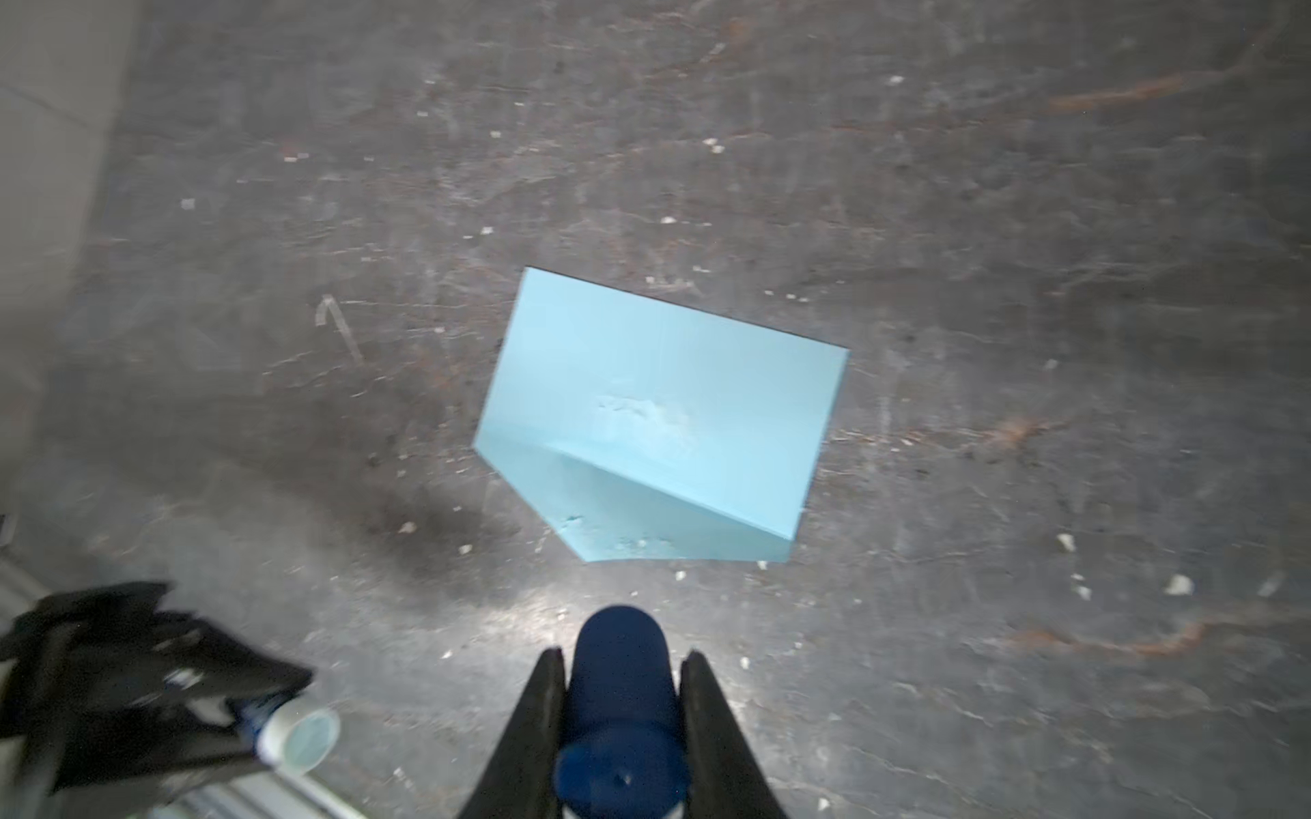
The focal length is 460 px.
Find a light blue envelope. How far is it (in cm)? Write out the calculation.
Position in the image: (657, 411)
Edges: (488, 396), (810, 478)
Size in the image = √((810 − 488)² + (478 − 396)²) = 332 px
Physical size ≈ 21.9 cm
Distance = focal length × physical size / size in the image = 460 × 21.9 / 332 = 30.3 cm
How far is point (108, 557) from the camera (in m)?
0.437
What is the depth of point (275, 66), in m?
0.415
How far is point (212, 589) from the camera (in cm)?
39.6
